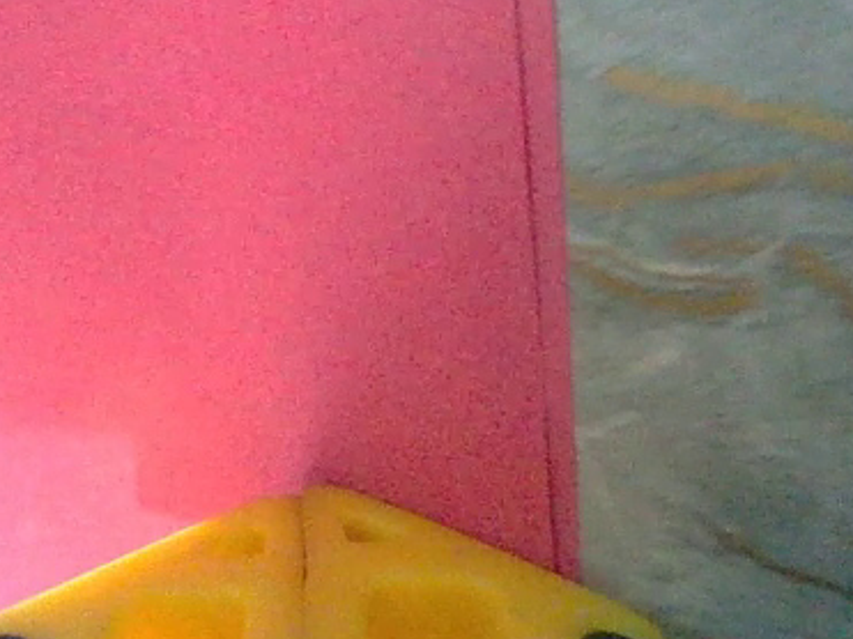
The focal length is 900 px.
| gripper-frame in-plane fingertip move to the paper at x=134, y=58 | 0.018 m to the left, 0.046 m up. |
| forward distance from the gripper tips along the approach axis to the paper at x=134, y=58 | 0.019 m. |
